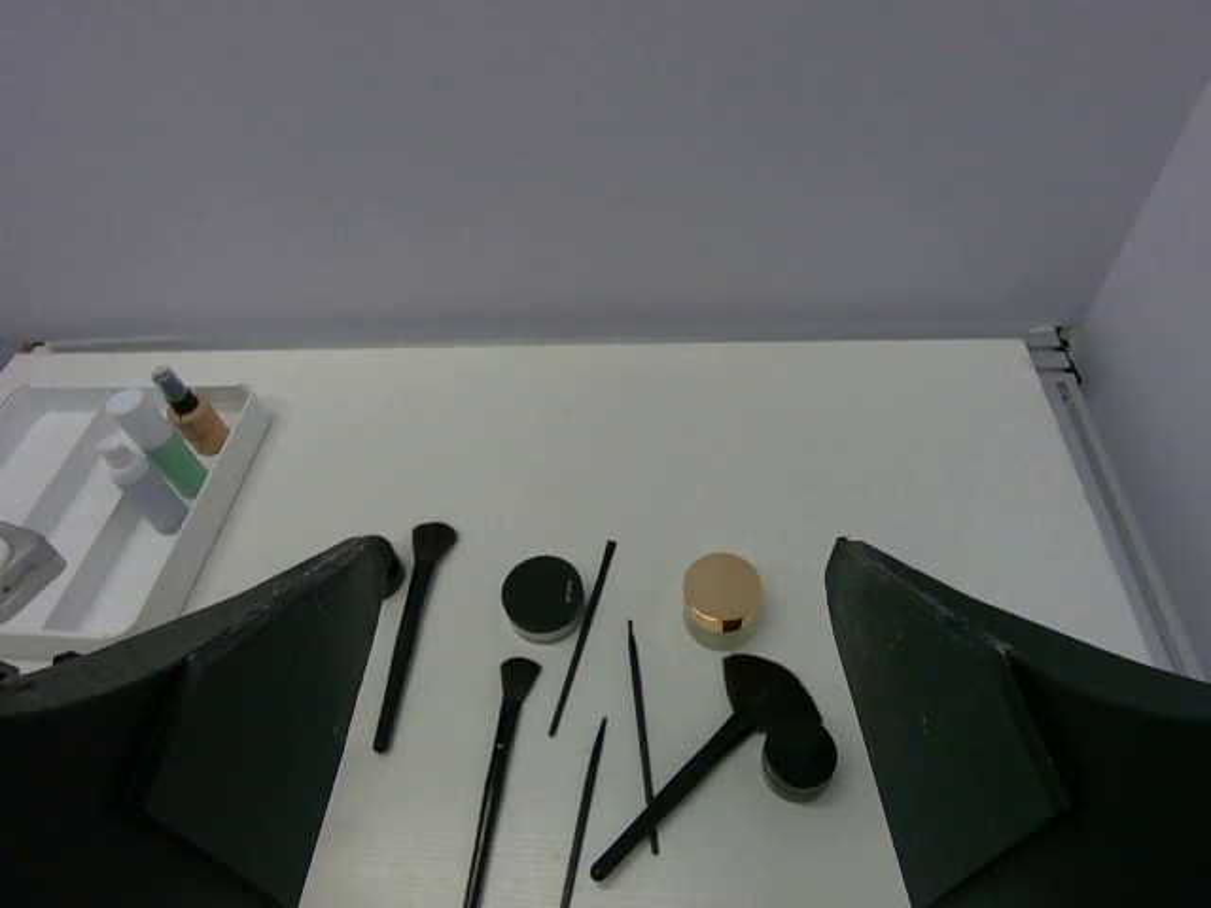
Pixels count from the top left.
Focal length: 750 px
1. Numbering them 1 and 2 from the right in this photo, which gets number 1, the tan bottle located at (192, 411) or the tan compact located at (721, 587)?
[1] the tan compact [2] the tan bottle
[1]
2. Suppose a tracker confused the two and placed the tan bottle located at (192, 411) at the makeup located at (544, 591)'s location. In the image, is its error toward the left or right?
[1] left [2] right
[2]
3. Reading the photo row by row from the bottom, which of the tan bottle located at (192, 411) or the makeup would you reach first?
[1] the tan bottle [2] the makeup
[2]
